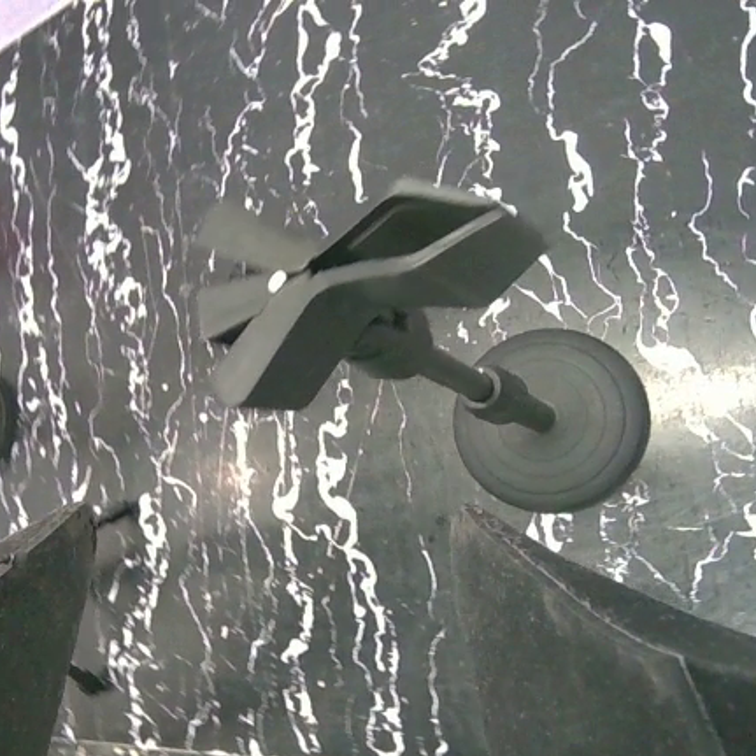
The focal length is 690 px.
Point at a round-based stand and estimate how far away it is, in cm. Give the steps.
Position in the image: (565, 469)
Edge pixels: (552, 330), (552, 511)
Span in pixels = 511 − 330 = 181 px
Actual span ≈ 10.8 cm
Distance = focal length × actual span ÷ span in pixels = 690 × 10.8 ÷ 181 = 41.2 cm
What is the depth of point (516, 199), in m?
0.44
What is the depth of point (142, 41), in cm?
62.4
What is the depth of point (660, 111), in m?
0.40
